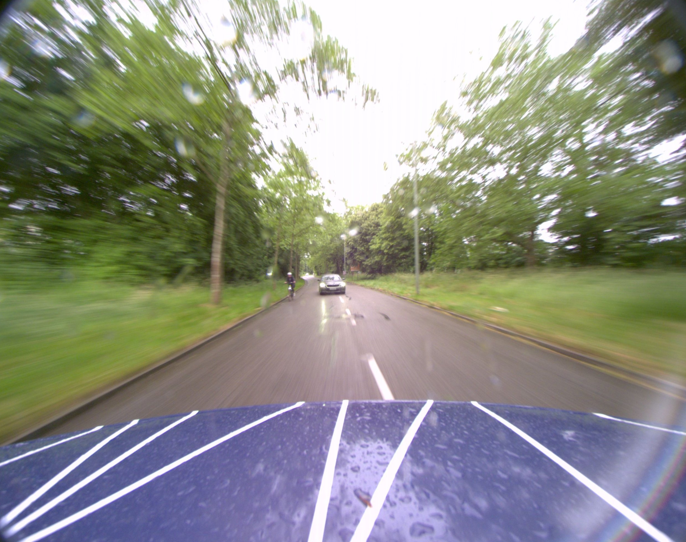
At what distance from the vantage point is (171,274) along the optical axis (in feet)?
50.9

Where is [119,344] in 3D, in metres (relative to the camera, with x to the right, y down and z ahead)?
(-4.66, 1.53, 5.27)

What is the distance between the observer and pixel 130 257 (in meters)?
13.7

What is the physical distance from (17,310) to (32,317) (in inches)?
15.2

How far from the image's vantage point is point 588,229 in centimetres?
2072

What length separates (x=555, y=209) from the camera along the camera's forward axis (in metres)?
14.9

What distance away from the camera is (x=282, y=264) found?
42.1 m

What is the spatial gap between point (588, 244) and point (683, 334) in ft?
75.5

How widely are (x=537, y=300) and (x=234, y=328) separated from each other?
10.8m

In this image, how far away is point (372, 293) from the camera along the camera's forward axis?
19.0m

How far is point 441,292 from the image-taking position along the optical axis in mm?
15119

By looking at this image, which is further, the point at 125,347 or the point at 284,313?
the point at 284,313

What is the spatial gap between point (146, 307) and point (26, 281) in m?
2.87

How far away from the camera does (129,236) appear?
520 inches

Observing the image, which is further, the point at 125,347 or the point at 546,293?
the point at 546,293

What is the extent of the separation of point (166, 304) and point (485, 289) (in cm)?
1411

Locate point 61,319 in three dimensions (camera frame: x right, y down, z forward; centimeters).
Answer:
(-721, 124, 650)

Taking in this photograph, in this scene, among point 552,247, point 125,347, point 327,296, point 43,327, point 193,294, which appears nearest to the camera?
point 125,347

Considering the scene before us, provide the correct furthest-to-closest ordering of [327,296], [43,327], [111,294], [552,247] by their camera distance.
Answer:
[552,247] > [327,296] > [111,294] > [43,327]

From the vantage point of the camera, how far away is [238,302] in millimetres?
12857

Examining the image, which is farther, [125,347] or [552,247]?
[552,247]

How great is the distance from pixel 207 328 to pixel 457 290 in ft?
40.9

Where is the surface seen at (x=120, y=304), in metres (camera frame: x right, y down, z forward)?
(-7.33, 1.10, 8.35)
